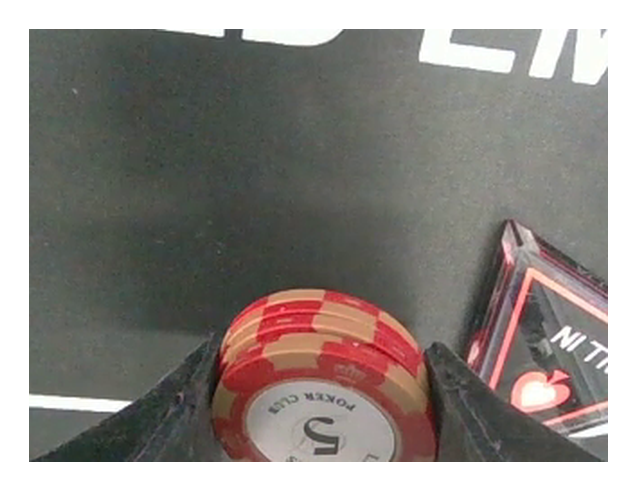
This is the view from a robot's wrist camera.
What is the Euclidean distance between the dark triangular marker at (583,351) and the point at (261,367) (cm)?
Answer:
7.7 cm
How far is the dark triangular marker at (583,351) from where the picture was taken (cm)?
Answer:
Looks like 15.6 cm.
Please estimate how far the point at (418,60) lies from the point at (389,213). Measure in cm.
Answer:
Around 3.1 cm.
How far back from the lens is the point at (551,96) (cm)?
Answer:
About 12.8 cm from the camera.
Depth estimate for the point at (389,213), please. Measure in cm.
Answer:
Around 14.1 cm.
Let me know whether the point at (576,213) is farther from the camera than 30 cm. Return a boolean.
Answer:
False
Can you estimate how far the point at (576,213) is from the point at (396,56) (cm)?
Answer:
Close to 5.1 cm.
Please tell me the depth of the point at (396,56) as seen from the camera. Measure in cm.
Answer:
That's 12.3 cm.
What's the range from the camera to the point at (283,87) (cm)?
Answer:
Estimated at 12.5 cm.
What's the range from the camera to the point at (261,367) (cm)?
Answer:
The depth is 12.1 cm.
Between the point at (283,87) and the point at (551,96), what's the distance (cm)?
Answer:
4.8 cm
